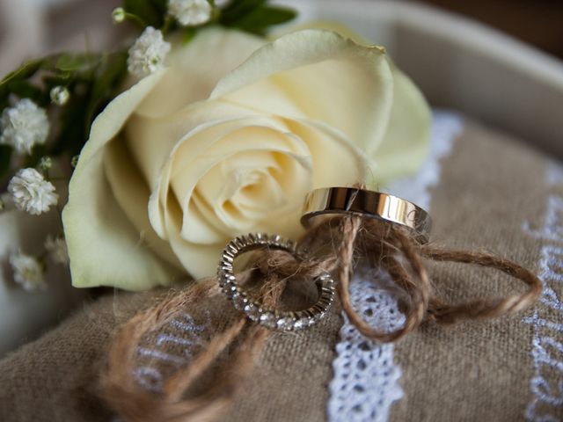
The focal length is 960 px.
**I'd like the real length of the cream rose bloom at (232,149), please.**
67 millimetres or so.

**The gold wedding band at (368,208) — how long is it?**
Looks like 22 millimetres.

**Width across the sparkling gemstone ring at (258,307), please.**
Close to 20 millimetres.

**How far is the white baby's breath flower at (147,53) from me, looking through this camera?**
Estimated at 178 millimetres.

